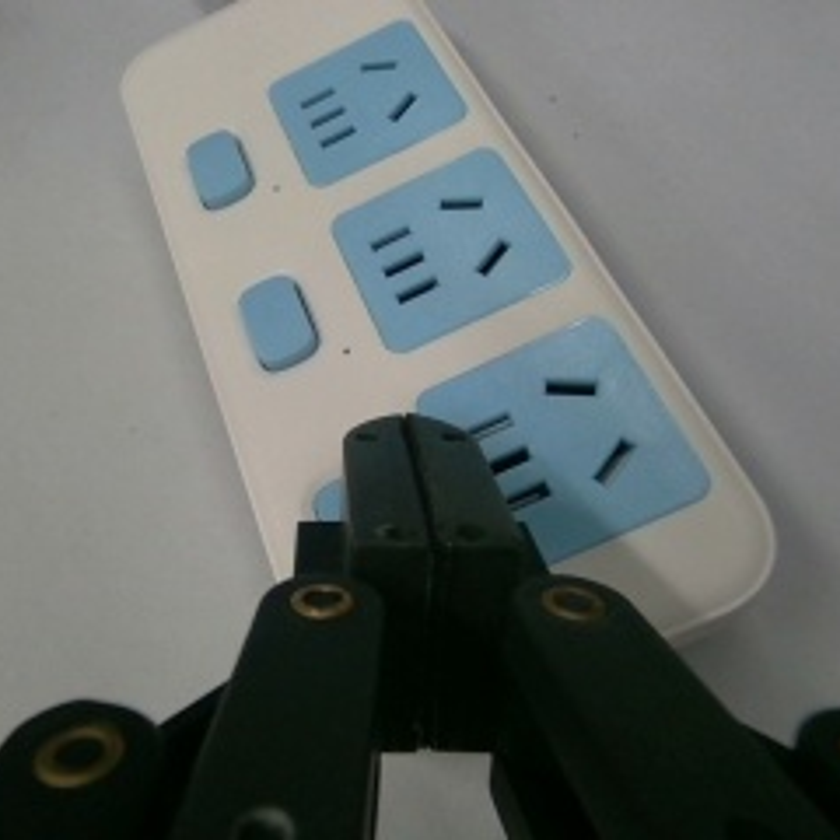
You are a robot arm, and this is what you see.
Prompt: How far should the jaws open to grab the blue switch located at <271, 306>?
Response: 1.1 cm

